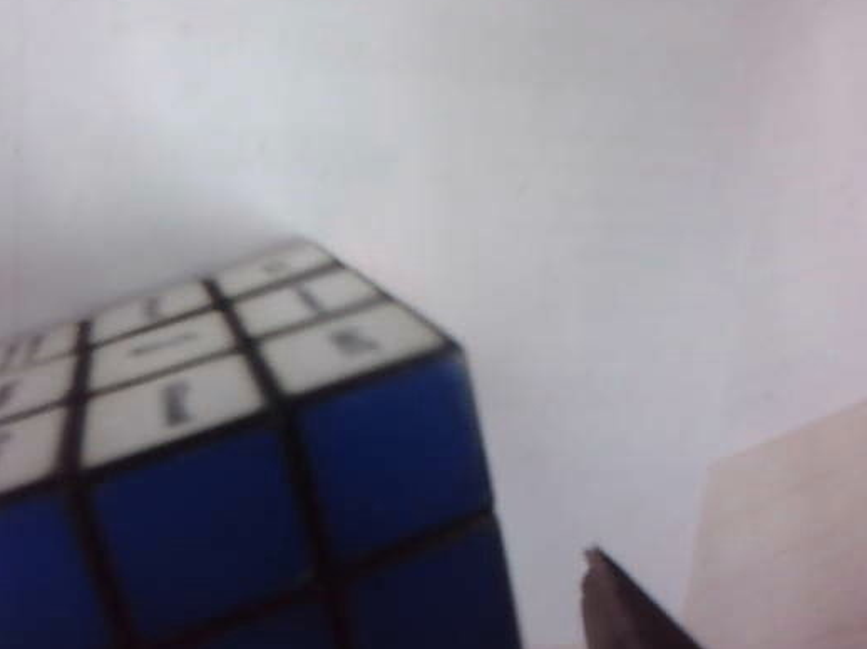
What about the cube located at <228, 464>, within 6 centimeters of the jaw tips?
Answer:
Yes
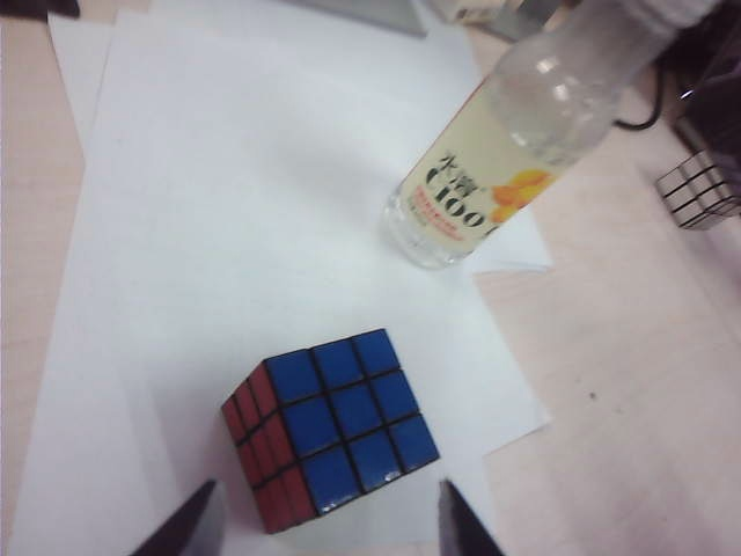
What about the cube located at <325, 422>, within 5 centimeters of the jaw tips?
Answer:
No
